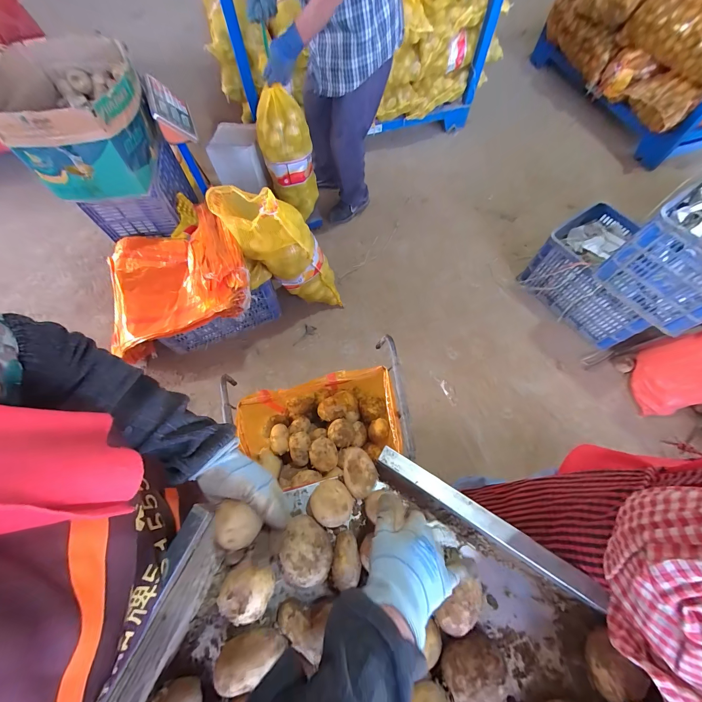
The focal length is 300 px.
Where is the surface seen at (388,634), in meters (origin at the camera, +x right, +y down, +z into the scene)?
(0.032, 0.245, 0.259)

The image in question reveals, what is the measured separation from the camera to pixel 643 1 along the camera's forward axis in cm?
148.9

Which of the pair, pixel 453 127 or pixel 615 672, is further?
pixel 453 127

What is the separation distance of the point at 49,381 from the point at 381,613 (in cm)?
37.2

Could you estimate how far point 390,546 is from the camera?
336mm

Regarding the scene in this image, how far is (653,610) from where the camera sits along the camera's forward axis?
232mm

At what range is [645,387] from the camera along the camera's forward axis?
116.6cm

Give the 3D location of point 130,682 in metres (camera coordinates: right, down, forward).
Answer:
(-0.246, 0.370, 0.334)

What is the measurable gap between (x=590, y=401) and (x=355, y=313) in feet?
3.47

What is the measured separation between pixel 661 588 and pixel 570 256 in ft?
4.33

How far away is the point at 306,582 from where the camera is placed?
0.37 meters

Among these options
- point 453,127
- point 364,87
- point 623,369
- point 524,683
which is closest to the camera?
point 524,683

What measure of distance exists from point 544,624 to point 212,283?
104.3 cm

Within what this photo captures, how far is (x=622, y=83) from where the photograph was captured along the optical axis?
1.66 m

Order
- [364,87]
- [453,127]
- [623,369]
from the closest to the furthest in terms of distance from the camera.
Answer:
[364,87], [623,369], [453,127]

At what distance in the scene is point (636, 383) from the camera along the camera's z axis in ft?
3.90

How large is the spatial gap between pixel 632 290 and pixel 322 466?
4.036 ft

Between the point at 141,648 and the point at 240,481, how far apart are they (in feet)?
0.74

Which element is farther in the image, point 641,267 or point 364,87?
point 364,87

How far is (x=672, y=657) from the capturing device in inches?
8.92

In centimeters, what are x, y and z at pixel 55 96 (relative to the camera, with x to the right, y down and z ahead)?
(-106.1, -91.5, 107.2)

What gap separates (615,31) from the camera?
1.60 metres

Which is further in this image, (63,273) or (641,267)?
(63,273)
